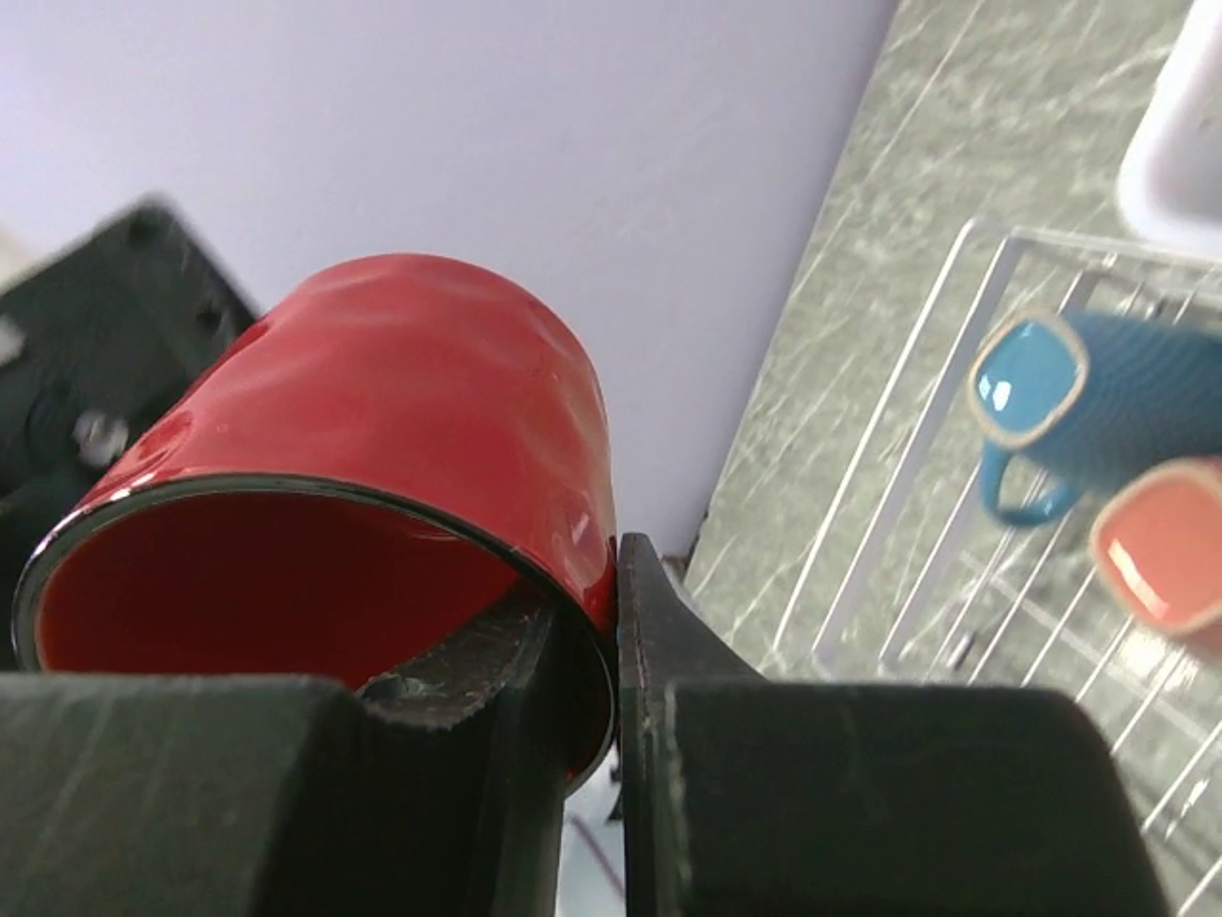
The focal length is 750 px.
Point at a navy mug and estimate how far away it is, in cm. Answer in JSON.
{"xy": [1100, 396], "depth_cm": 27.5}
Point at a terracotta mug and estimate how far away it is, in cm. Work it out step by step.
Pixel: (1156, 535)
Opposite edges: (1156, 469), (1156, 629)
Size in pixels = 629 − 469 = 160 px
Physical size ≈ 5.2 cm
Distance from the camera = focal length × physical size ÷ size in pixels = 750 × 5.2 ÷ 160 = 24.4 cm
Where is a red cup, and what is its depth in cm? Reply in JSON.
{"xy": [388, 457], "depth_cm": 9.8}
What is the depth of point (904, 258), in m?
0.60
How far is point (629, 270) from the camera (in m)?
0.75
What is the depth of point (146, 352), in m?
0.23
